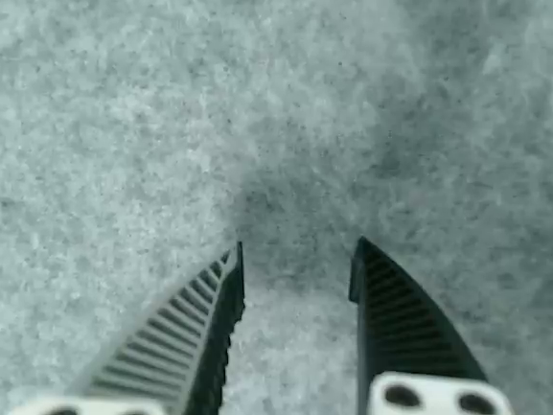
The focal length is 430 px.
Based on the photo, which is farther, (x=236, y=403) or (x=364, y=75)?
(x=236, y=403)

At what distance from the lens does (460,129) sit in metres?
0.11

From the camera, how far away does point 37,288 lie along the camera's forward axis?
5.28 inches

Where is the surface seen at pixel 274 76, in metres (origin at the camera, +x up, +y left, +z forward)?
(0.034, 0.000, 0.112)

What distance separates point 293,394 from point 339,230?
0.05m

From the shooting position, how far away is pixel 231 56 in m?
0.11

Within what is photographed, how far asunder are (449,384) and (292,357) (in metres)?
0.06

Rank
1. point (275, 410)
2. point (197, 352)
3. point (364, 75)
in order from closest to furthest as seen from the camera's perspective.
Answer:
point (197, 352)
point (364, 75)
point (275, 410)

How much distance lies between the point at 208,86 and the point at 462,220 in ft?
0.25

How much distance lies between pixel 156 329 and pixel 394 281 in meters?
0.06

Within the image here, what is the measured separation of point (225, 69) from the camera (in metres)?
0.11

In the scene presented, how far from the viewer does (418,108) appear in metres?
0.11

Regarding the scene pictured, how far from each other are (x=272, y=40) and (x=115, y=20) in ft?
0.14

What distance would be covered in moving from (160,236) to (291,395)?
61 mm

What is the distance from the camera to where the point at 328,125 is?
4.44 inches

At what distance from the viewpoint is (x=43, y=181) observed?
0.416ft

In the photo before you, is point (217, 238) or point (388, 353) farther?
point (217, 238)

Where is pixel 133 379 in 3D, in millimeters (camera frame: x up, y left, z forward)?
(-31, 26, 79)

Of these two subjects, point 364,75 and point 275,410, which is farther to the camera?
point 275,410

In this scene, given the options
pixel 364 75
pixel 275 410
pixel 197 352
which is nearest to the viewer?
pixel 197 352

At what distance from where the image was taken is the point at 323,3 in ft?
0.35

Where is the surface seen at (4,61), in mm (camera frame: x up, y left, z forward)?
(40, 75, 122)

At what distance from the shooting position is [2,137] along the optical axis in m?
0.12
